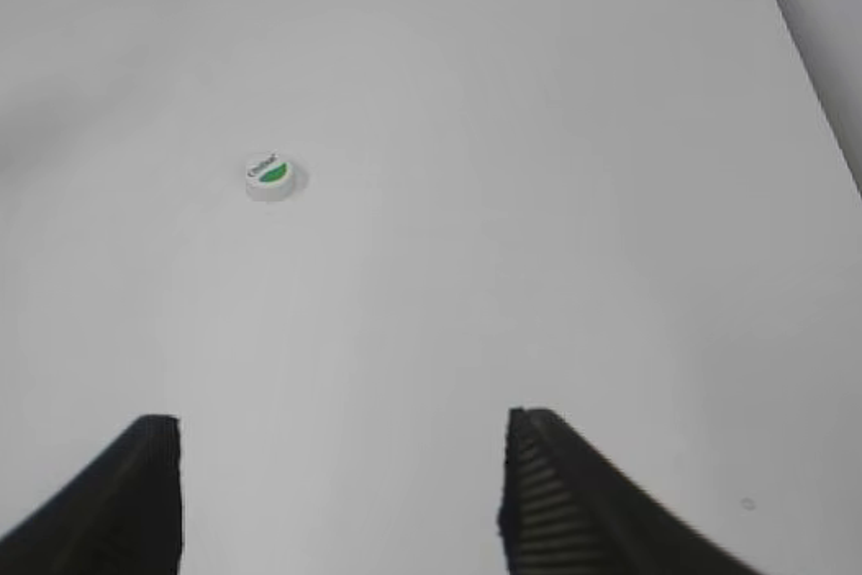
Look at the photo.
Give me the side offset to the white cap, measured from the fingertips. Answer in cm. Left: 4 cm.
